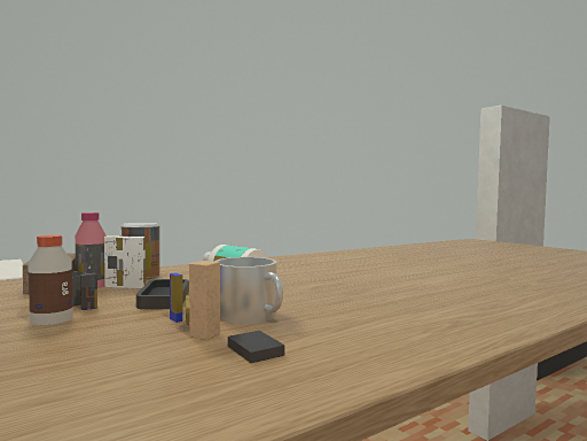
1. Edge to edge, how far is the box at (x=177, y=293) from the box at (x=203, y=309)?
0.05 meters
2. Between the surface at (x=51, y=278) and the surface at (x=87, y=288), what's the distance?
0.08 meters
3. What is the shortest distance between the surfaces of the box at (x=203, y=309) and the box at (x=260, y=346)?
0.03 meters
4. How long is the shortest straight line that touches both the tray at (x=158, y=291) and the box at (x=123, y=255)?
0.03 meters
